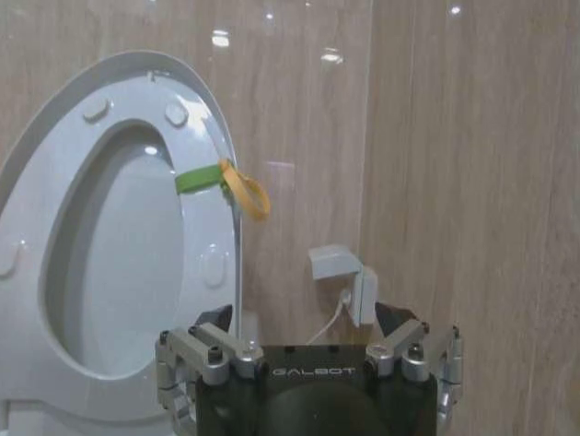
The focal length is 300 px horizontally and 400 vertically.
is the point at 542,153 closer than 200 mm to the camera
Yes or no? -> no
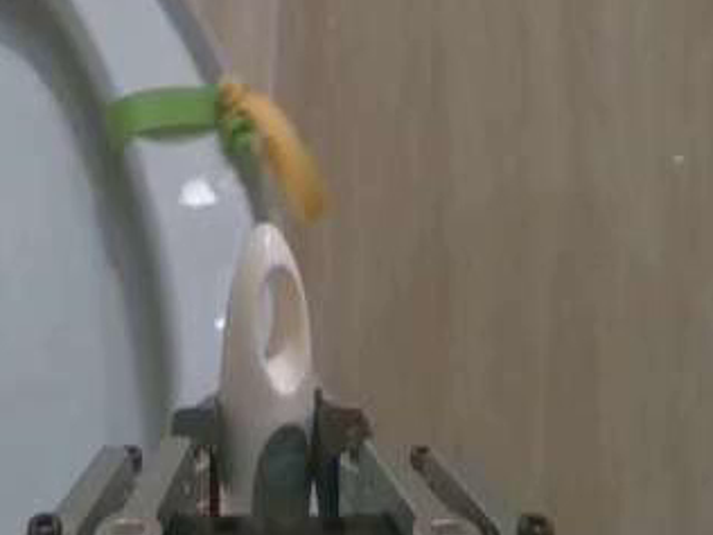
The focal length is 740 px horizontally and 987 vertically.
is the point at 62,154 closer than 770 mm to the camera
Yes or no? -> yes
